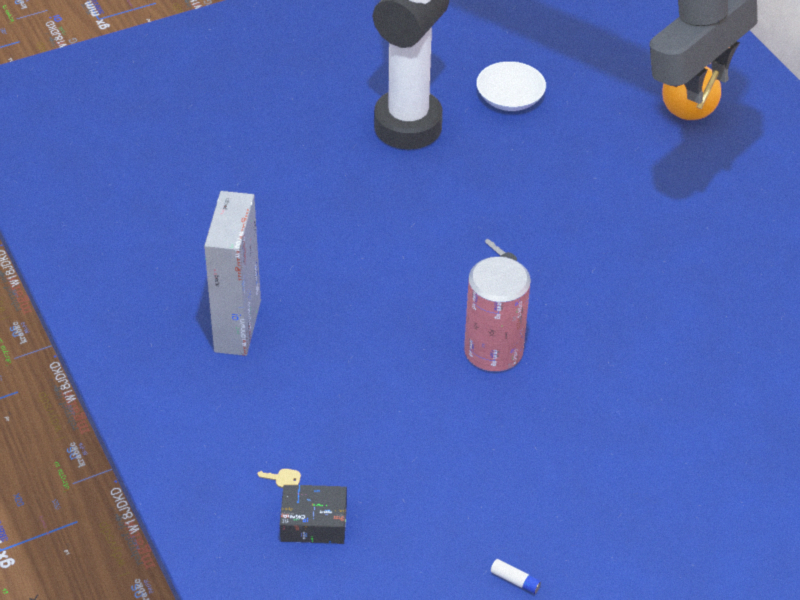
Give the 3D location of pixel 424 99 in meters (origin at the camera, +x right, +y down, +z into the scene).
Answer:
(0.030, -0.247, 2.167)

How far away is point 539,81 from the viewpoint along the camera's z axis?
225.9 cm

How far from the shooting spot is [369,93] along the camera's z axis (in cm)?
226.8

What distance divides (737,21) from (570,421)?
1.524 feet

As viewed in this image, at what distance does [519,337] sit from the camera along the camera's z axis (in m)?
1.920

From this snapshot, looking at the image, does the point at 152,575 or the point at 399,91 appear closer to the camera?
the point at 399,91

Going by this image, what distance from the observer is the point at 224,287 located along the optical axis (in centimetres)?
188.2

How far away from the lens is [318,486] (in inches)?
70.90

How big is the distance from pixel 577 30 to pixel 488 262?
58.6cm

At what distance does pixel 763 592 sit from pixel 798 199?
0.581 meters

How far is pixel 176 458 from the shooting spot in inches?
73.26

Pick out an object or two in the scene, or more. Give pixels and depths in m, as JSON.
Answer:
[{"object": "box", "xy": [233, 272], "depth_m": 1.862}, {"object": "key", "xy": [282, 477], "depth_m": 1.842}]

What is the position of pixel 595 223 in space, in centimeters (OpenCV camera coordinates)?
(23.5, -9.2, 211.2)

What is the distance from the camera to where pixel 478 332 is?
6.261 feet

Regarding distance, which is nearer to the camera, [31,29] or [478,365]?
[478,365]

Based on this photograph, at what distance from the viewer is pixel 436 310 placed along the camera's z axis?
2.011m

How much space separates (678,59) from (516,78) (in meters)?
0.468
